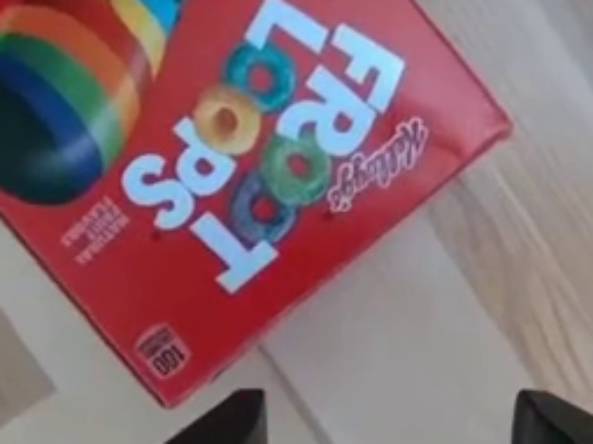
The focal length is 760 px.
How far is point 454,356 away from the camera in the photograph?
0.161 meters

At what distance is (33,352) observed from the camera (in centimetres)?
16.6

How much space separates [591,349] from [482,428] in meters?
0.029

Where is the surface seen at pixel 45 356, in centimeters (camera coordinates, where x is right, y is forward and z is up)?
(-5.6, 16.6, -3.0)

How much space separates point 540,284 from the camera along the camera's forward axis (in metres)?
0.160

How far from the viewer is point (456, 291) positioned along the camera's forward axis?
6.35 inches

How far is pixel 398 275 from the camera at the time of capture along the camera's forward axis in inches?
6.38

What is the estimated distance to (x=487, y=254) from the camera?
161 millimetres

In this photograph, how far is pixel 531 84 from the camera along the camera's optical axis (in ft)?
0.529

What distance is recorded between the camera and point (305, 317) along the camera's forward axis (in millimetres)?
163

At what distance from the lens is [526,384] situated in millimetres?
160

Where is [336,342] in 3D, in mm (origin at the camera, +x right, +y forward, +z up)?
(9, 163, -27)

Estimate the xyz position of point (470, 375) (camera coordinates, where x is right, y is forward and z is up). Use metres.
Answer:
(0.038, 0.161, -0.034)
